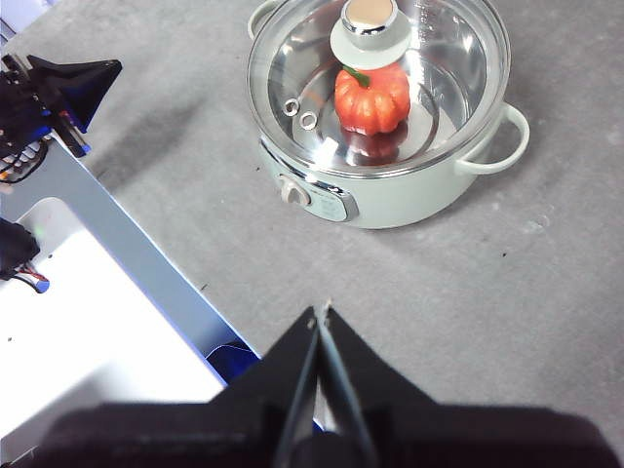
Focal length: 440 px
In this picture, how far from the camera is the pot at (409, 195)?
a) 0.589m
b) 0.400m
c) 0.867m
b
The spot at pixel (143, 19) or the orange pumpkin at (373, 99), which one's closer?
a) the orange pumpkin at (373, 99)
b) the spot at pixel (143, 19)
a
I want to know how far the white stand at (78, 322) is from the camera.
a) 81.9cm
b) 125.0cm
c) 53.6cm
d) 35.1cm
c
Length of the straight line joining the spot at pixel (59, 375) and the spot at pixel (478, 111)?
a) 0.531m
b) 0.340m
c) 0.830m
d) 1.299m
a
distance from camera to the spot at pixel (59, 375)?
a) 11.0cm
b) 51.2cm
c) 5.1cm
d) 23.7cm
b
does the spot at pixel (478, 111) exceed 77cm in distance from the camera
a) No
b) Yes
a
